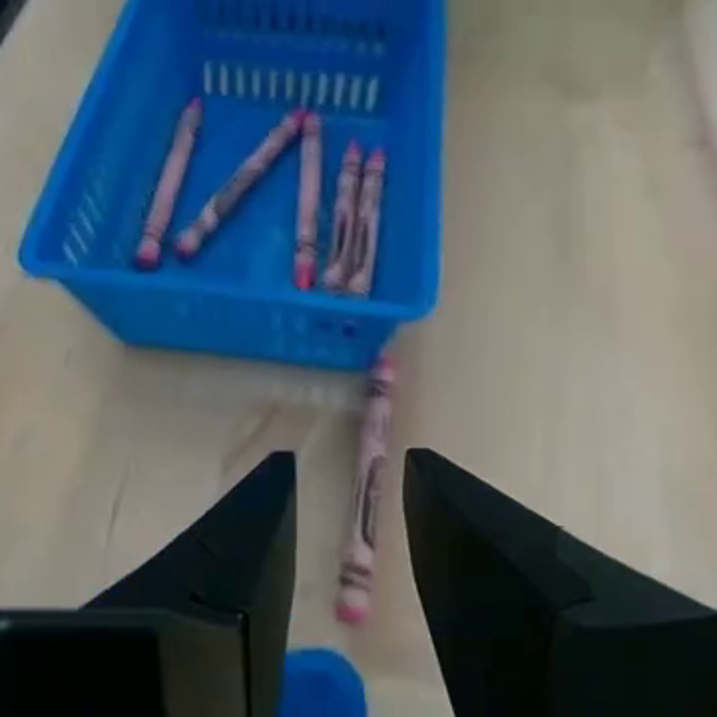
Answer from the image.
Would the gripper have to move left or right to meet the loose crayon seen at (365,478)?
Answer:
Right!
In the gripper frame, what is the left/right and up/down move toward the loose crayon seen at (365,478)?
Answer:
Right: 10 millimeters, down: 50 millimeters.
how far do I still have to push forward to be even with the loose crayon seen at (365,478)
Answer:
About 82 millimeters.
